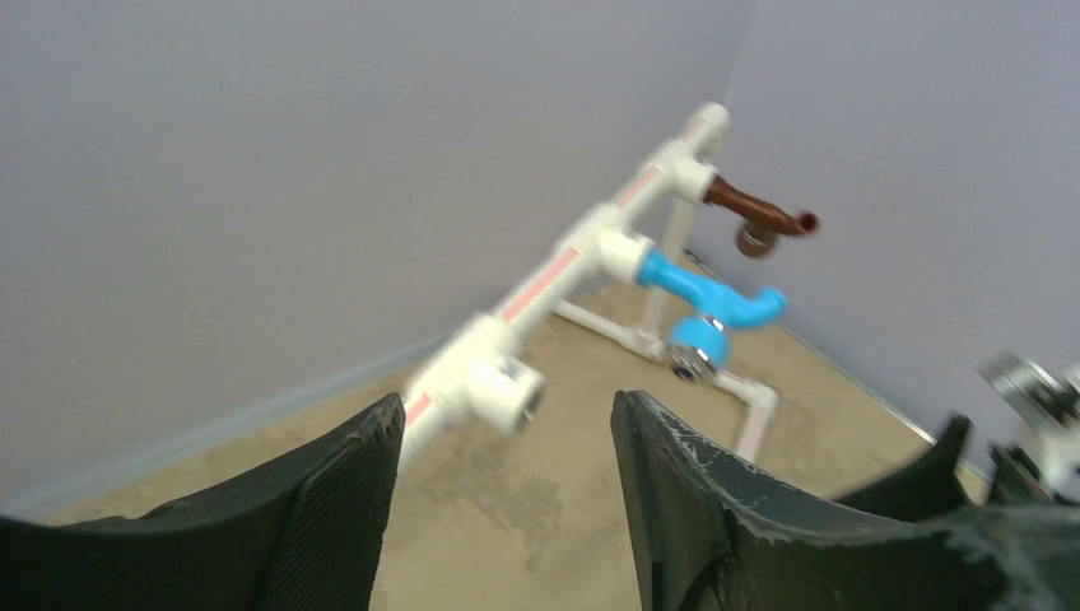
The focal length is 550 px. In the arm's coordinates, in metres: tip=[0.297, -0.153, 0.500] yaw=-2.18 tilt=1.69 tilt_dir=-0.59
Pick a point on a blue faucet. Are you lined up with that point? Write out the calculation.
Blue faucet: pixel (699, 346)
Where the gripper would land if it went straight down: below the image
Offset right in the image ≈ 0.113 m
Offset up in the image ≈ 0.147 m
Image right, in the arm's axes = (cos(yaw), sin(yaw)) = (cos(-2.18), sin(-2.18)) = (-0.572, -0.820)
Image up, in the arm's axes = (-sin(yaw), cos(yaw)) = (0.820, -0.572)
Move = offset right × image right + offset up × image up = 0.113 × (-0.572, -0.820) + 0.147 × (0.820, -0.572) = (0.056, -0.177) m
New position = tip + move = (0.297, -0.153) + (0.056, -0.177) = (0.353, -0.330) m
Distance to move = √(0.056² + (-0.177)²) = 0.186 m
Lined up (within 0.02 m)? 0.186 ≥ 0.02, so no
